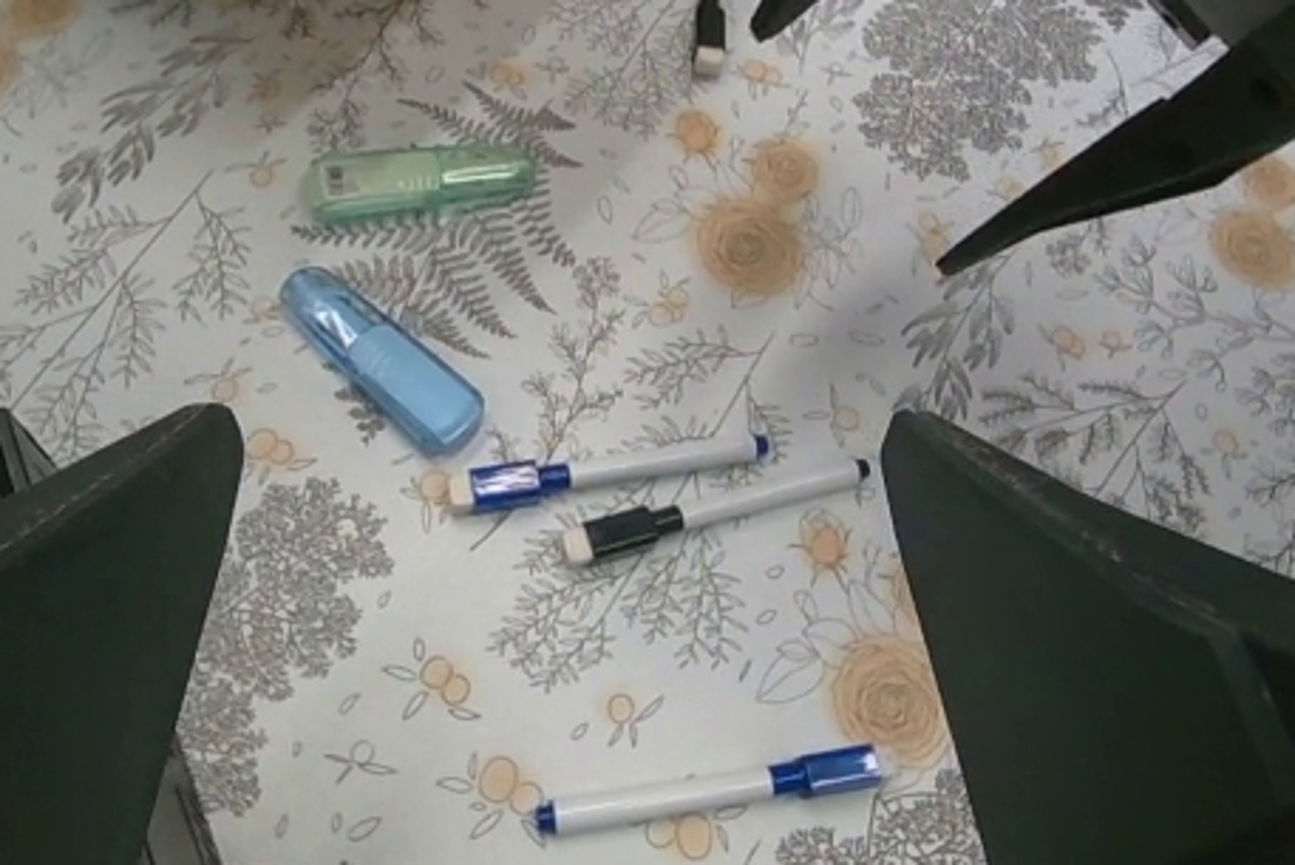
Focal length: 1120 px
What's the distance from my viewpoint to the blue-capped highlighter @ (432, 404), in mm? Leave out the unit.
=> 371
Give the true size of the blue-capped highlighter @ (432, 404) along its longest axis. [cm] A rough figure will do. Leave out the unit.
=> 9
